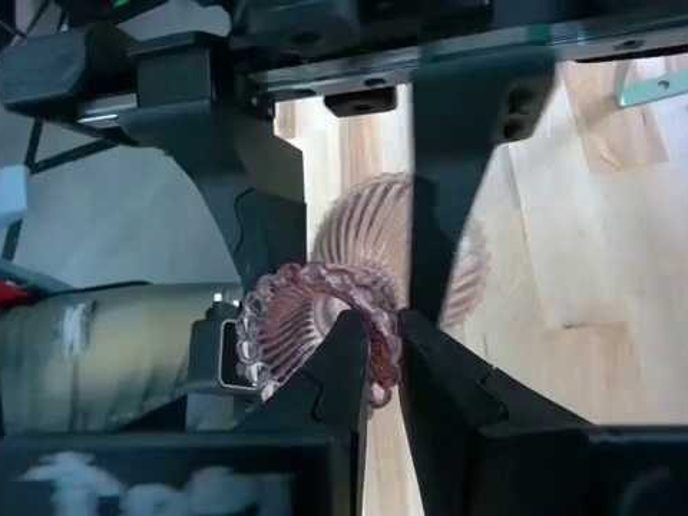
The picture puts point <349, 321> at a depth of 9.6 cm.
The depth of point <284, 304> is 12.6 cm.
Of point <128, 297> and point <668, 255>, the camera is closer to point <668, 255>.
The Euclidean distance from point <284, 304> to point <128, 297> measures 56.1 cm.
